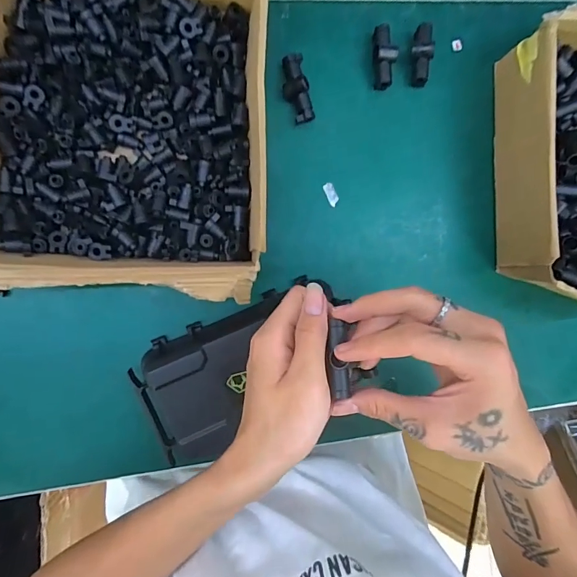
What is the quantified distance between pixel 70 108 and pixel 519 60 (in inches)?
14.56

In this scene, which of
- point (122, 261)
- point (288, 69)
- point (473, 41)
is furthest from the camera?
point (473, 41)

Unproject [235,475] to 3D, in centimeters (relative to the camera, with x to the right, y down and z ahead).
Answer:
(-3.3, 11.7, 24.1)

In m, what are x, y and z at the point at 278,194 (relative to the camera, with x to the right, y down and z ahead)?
(-0.009, -0.084, 0.344)

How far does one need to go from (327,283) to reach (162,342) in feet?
0.495

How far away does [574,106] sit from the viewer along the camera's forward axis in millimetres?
354

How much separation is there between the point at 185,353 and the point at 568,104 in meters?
0.407

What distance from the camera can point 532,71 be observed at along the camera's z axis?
318 millimetres

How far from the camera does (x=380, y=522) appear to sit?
0.302m

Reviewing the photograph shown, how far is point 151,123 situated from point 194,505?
0.926ft

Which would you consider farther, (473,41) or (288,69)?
(473,41)

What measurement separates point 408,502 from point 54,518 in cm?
47.1

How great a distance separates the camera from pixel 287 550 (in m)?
0.264

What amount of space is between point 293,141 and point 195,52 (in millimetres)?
103

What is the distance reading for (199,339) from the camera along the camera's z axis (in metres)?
0.315

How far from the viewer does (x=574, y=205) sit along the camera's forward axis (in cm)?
35.2

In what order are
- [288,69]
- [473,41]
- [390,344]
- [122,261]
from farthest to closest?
1. [473,41]
2. [288,69]
3. [122,261]
4. [390,344]

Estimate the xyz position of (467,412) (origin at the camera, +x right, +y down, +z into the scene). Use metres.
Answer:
(0.100, 0.070, 0.216)

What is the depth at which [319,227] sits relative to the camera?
348 millimetres

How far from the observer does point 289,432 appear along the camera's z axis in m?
0.227

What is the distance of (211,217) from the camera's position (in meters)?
0.301

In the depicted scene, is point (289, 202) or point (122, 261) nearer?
point (122, 261)

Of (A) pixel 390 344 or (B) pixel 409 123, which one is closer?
(A) pixel 390 344
